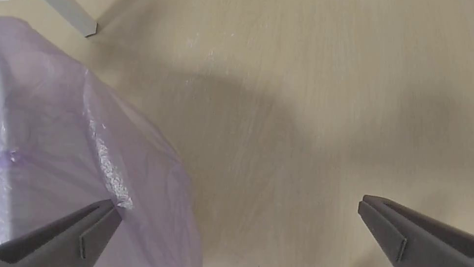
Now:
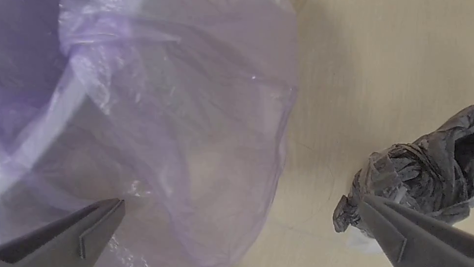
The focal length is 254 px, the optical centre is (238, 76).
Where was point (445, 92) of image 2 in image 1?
[435, 193]
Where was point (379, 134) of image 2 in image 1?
[361, 254]
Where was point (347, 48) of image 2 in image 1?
[321, 160]
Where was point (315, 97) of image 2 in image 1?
[287, 223]
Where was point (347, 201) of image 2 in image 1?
out of view
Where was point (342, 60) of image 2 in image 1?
[316, 176]
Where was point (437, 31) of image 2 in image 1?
[424, 120]
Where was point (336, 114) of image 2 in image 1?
[312, 239]
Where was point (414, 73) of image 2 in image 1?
[399, 178]
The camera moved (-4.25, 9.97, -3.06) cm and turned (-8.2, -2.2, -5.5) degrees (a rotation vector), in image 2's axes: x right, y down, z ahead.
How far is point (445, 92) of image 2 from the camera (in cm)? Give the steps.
Match in image 1: (435, 193)
Lens distortion: too large to triangulate
Estimated depth ≈ 26.8 cm
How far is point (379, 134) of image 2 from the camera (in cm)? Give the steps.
Match in image 1: (361, 254)
Lens distortion: too large to triangulate
Estimated depth ≈ 27.0 cm
